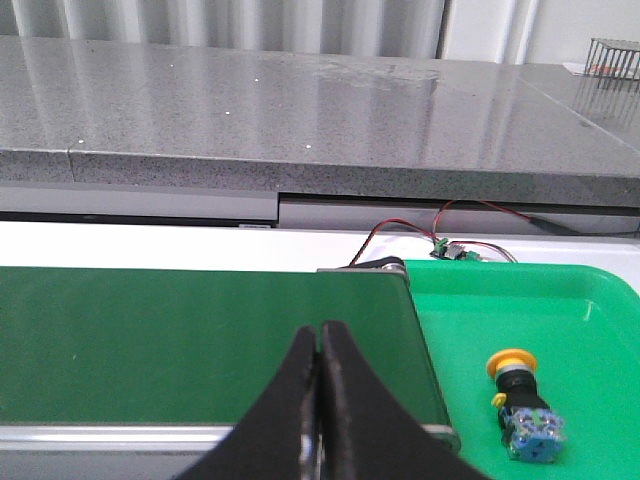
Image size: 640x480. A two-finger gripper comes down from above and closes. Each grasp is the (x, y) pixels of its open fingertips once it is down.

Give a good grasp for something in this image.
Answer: [[459, 414], [566, 419]]

